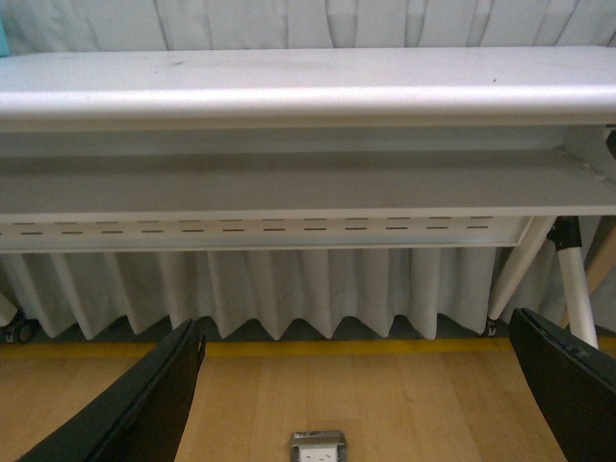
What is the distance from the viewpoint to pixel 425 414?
79.9 cm

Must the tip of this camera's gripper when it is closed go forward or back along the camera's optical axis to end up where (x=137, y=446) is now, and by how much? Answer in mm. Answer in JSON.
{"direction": "back", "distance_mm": 29}

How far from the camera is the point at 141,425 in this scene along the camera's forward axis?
0.237 feet

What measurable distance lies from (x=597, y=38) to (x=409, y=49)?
13.74 inches

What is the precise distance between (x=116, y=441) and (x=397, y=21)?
0.749 metres

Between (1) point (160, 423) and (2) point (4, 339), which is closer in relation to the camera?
(1) point (160, 423)

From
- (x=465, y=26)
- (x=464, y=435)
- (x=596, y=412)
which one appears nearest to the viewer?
(x=596, y=412)

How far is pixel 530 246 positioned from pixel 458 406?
14.50 inches

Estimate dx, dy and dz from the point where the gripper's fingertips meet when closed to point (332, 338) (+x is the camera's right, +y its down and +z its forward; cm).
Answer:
(5.3, 23.7, 86.9)

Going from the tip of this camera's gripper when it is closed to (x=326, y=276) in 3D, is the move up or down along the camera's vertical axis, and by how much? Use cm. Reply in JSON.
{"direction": "down", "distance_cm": 7.3}

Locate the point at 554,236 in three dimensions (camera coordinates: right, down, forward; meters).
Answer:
(0.502, 0.001, 0.774)

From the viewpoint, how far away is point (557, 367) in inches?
3.18

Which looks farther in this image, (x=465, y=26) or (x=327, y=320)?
(x=327, y=320)

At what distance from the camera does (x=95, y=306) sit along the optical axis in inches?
36.82

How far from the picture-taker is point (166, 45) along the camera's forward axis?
653mm

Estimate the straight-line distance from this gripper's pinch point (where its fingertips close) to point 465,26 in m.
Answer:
0.693

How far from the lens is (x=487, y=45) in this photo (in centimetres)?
70.1

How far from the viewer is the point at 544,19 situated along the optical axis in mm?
641

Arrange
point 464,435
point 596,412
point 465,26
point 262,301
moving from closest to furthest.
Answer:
1. point 596,412
2. point 465,26
3. point 464,435
4. point 262,301

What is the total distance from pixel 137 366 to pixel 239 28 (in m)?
0.688

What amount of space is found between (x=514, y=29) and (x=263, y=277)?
69.2cm

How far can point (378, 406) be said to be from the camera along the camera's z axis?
81.5 cm

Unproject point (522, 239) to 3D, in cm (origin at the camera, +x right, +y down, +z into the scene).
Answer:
(40.5, 0.7, 72.2)

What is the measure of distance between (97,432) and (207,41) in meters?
0.708

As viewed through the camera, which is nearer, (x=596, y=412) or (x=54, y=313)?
(x=596, y=412)

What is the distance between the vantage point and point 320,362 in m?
0.898

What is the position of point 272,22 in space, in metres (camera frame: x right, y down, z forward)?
(-0.061, -0.369, 0.659)
